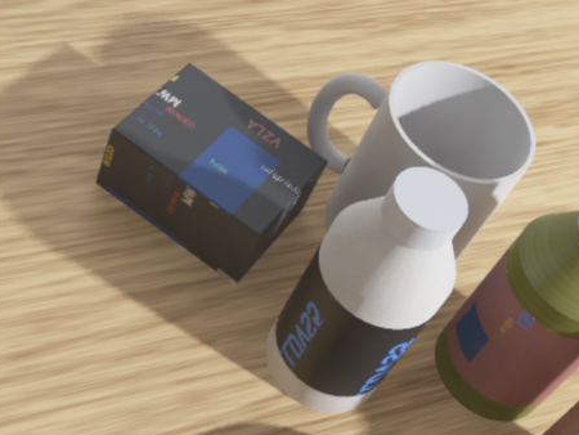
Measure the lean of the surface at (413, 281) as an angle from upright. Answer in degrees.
30°.
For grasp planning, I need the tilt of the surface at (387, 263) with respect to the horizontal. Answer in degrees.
60°.
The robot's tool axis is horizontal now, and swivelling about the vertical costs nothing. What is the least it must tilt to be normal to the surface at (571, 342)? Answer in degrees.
0°.
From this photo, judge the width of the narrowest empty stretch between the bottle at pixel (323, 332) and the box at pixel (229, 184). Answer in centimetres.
2.5 cm.
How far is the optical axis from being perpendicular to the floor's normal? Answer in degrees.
49°.
